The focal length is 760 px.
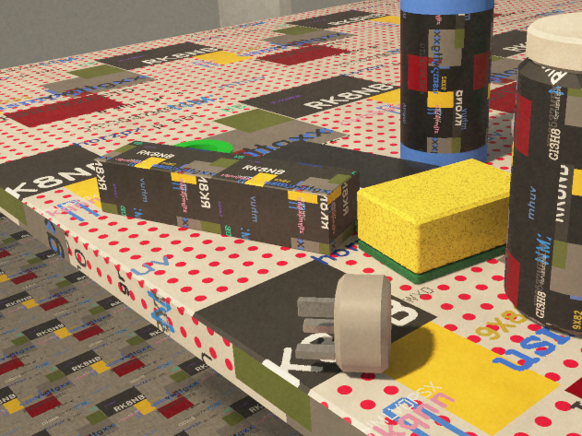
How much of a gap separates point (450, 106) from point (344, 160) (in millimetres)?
91

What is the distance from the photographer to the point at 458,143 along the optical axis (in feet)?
1.879

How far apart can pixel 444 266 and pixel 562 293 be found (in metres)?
0.083

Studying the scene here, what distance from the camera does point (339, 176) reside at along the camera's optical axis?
475mm

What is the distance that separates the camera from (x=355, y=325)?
1.087 feet

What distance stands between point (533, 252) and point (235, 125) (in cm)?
41.2

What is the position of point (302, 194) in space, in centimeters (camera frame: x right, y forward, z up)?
(0.7, 45.6, 1.4)

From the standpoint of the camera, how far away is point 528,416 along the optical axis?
1.041 feet

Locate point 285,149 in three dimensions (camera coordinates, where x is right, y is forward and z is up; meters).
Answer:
(-0.004, 0.627, 0.056)

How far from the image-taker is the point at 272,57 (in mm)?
997

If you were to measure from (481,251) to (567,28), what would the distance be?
0.478 ft

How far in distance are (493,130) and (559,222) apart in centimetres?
33.6

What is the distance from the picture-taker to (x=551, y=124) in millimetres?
334

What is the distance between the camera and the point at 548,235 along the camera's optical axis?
0.353m

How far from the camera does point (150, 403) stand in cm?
174.1

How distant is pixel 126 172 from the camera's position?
522mm

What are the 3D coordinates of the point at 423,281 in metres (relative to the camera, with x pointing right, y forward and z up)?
(0.074, 0.425, -0.036)
